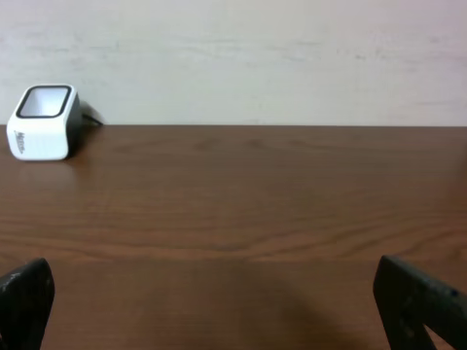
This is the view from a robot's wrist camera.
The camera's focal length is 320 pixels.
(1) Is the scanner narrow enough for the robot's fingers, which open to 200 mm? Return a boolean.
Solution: true
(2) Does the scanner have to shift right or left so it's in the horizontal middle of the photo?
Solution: right
